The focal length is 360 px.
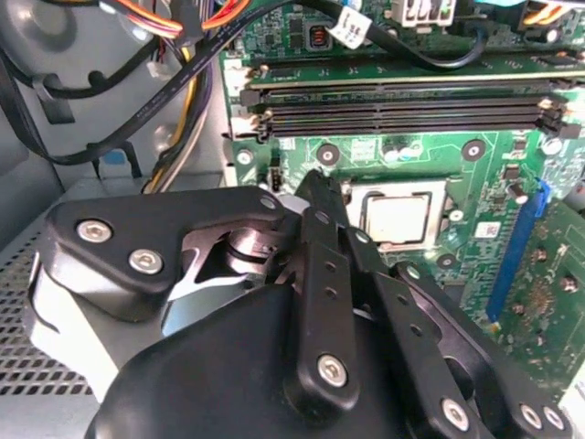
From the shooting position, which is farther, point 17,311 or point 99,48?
point 99,48

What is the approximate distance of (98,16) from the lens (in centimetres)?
16.8

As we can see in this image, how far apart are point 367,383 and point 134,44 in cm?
18.0

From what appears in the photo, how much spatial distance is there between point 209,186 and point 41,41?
4.17 inches

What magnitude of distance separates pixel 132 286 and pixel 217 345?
0.018 meters

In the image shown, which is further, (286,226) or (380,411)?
(286,226)

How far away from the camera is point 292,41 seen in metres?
0.161

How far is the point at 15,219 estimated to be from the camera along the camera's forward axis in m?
0.187

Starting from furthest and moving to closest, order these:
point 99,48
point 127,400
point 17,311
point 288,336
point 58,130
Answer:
point 58,130 > point 99,48 > point 17,311 > point 288,336 > point 127,400

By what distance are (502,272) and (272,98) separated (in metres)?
0.180

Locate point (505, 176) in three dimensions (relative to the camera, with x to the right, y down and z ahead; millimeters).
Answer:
(115, -22, 193)

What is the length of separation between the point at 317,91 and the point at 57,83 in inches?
5.28

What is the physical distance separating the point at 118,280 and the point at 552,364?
0.219m

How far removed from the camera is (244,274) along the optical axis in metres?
0.108

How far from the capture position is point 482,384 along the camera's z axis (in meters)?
0.089

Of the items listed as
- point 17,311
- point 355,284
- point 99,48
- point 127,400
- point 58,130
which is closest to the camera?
point 127,400

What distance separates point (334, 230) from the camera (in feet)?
0.378

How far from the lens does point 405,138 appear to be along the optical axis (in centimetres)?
18.5

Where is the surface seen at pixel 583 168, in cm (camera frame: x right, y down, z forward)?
(15.6, -2.6, 19.2)

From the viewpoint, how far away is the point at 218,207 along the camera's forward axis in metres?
0.096

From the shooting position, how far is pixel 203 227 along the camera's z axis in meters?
0.088

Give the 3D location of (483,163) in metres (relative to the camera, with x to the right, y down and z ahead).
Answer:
(0.103, -0.029, 0.192)

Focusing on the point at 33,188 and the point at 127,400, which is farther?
the point at 33,188
